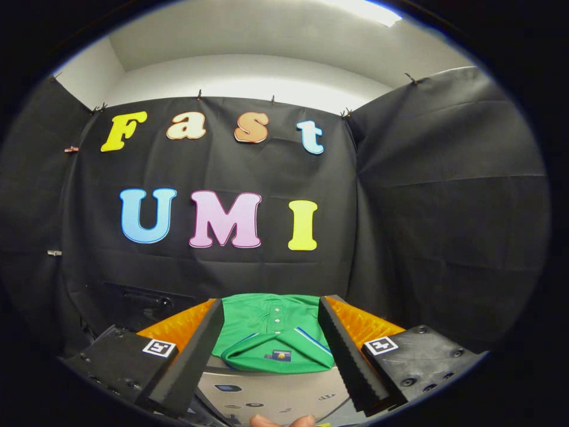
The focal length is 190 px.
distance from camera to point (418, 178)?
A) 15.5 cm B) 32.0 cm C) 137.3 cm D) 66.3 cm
D
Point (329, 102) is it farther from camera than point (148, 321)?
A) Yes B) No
A
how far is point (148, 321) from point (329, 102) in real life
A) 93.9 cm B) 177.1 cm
B
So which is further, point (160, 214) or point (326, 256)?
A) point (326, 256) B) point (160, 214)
A
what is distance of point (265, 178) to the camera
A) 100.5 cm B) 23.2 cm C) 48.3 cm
A
